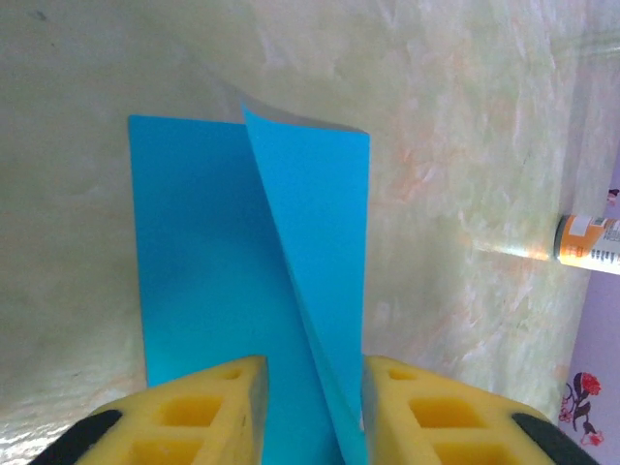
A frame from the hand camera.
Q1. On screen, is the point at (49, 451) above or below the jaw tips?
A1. below

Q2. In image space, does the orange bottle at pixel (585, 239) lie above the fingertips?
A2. yes

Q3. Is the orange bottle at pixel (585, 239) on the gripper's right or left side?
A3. right

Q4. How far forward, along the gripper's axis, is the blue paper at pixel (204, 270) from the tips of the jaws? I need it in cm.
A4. 2.7 cm

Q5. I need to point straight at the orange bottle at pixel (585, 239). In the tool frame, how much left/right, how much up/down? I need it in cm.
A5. 26.5 cm to the right, then 11.5 cm down

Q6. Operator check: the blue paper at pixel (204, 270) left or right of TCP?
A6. left

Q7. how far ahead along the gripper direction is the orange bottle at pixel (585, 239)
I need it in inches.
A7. 10.1 in

